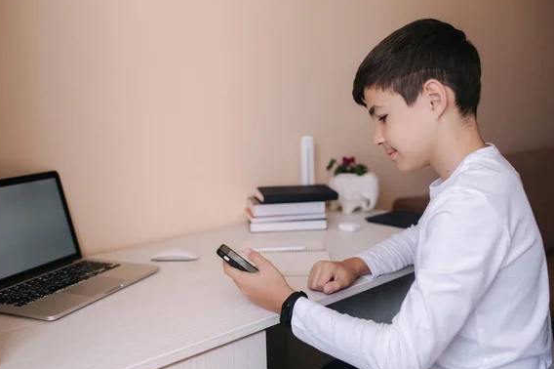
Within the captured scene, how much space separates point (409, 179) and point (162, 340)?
148 centimetres

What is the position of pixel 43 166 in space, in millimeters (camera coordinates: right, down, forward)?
(-538, -42, 1230)

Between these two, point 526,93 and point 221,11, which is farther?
point 526,93

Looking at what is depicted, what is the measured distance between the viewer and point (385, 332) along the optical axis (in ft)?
2.62

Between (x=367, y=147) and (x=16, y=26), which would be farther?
(x=367, y=147)

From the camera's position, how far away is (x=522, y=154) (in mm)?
2391

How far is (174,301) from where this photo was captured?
40.0 inches

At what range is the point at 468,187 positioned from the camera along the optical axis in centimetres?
81

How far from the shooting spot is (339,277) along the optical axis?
1064 mm

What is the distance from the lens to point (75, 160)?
1282 mm

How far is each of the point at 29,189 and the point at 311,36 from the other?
3.19 ft

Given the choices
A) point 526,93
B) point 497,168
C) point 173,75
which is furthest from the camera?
point 526,93

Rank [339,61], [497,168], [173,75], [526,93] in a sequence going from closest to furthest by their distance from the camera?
[497,168] → [173,75] → [339,61] → [526,93]

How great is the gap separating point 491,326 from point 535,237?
0.16 meters

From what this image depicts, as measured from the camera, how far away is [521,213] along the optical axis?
0.83m

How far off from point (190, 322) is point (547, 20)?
2.65 m

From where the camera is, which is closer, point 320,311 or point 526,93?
point 320,311

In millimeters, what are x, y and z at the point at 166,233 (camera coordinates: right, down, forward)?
(-307, 137, 1482)

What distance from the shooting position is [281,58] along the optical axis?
1.64 m

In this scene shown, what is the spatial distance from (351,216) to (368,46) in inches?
23.8

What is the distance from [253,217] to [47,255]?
56 centimetres

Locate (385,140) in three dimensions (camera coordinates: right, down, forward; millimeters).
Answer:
(200, -81, 980)

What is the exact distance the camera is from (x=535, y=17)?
268cm
